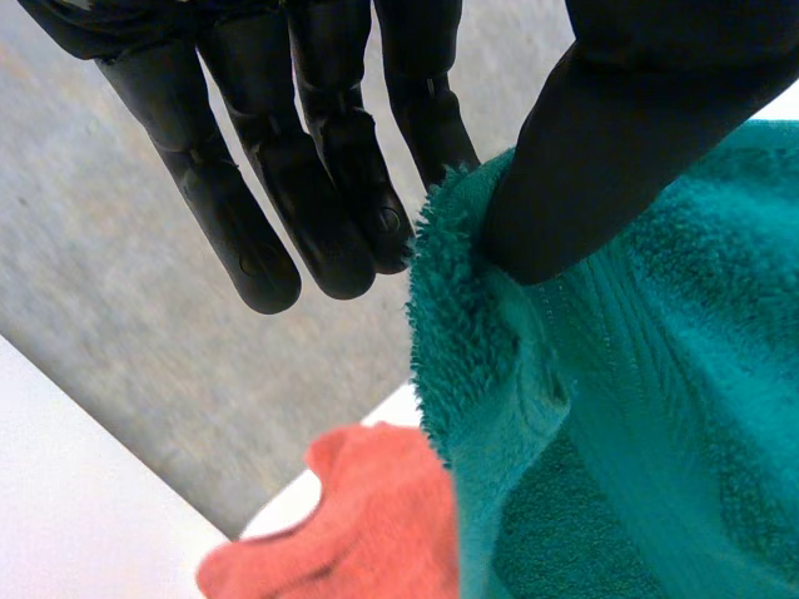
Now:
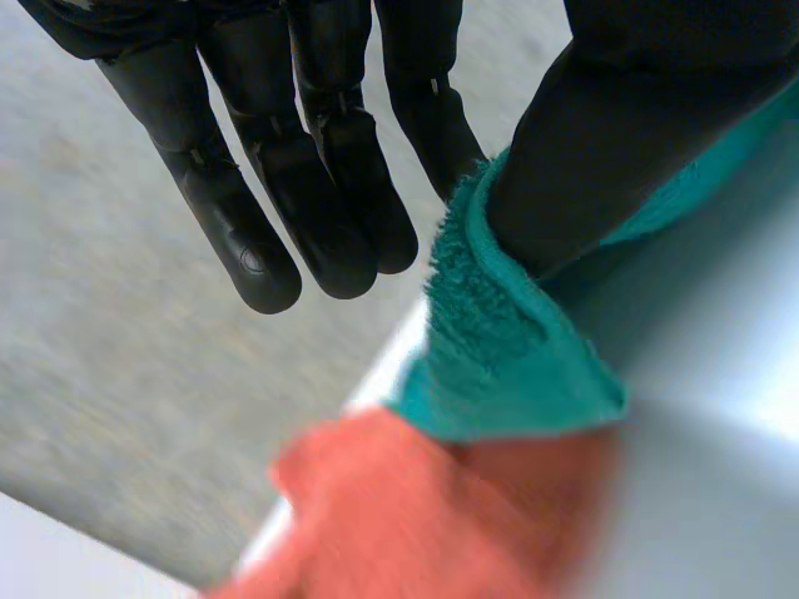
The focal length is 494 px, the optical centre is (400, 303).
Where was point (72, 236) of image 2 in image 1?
[182, 207]
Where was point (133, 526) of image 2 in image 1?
[177, 462]
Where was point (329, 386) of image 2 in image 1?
[367, 383]
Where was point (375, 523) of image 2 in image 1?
[402, 530]
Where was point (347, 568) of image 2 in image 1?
[374, 558]
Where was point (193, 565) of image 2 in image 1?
[218, 506]
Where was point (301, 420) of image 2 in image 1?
[335, 406]
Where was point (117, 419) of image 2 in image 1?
[184, 370]
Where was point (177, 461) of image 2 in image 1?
[224, 417]
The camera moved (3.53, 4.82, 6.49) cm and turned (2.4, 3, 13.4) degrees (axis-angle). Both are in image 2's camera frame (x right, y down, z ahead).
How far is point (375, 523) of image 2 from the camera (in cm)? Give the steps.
In image 1: (402, 530)
Lens distortion: small
Without the rotation = (402, 530) rotated by (-2.4, -3, -13.4) degrees = (432, 551)
Shift in x = 432 − 375 = 57 px
Pixels from centre = 432 − 400 = 32 px
Depth = (focal length × move right − pixels from centre × move ahead) ÷ shift = (494 × 3.53 − 32 × 6.49) ÷ 57 = (1743.82 − 207.68) ÷ 57 = 1536.14 ÷ 57 = 26.9 cm
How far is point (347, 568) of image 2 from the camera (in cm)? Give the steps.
In image 1: (374, 558)
Lens distortion: small
Without the rotation = (374, 558) rotated by (-2.4, -3, -13.4) degrees = (411, 587)
Shift in x = 411 − 347 = 64 px
Pixels from centre = 411 − 400 = 11 px
Depth = (focal length × move right − pixels from centre × move ahead) ÷ shift = (494 × 3.53 − 11 × 6.49) ÷ 64 = (1743.82 − 71.39) ÷ 64 = 1672.43 ÷ 64 = 26.1 cm
